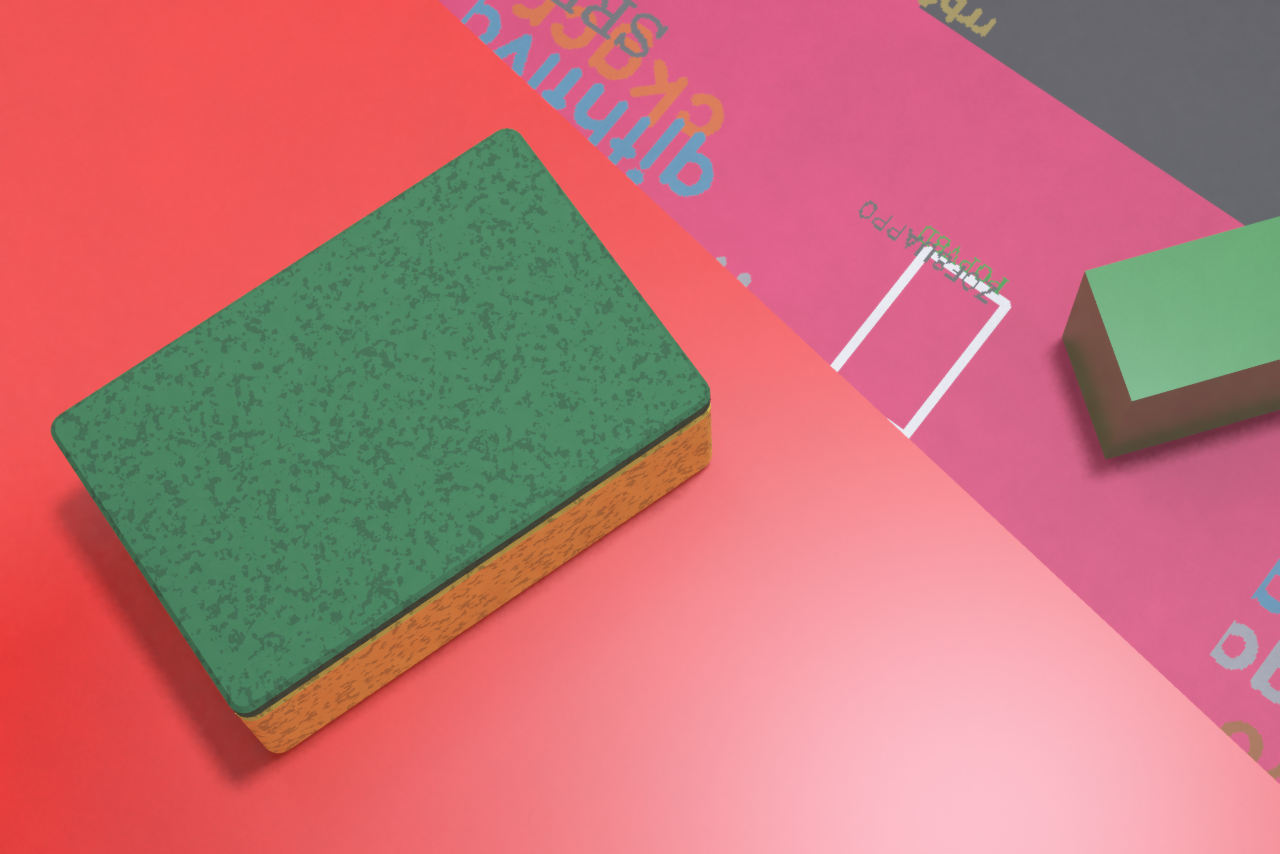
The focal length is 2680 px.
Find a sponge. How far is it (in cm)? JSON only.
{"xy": [390, 438], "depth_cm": 48.9}
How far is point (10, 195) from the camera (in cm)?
55.1
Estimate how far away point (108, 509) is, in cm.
48.7
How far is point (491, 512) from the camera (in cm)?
48.4
